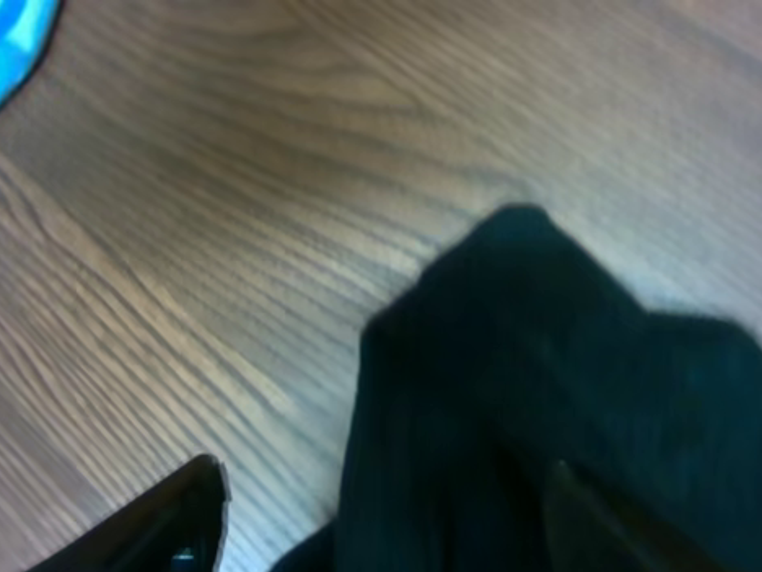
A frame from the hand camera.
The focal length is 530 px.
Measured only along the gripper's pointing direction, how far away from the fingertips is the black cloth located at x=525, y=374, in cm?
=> Estimated 8.5 cm.
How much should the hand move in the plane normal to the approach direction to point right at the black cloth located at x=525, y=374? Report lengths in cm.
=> It's 4.9 cm right and 3.2 cm down in the gripper's frame.
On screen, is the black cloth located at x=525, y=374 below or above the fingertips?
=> In the photo, the black cloth located at x=525, y=374 is above the fingertips.
